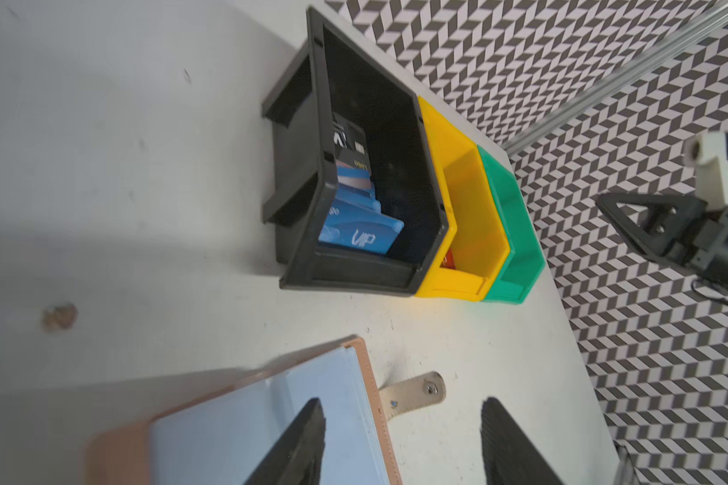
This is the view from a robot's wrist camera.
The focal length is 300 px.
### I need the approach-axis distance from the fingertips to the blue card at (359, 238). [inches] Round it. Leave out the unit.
6

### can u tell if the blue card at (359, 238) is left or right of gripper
left

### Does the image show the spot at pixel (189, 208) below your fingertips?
no

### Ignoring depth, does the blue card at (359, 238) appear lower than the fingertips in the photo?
no

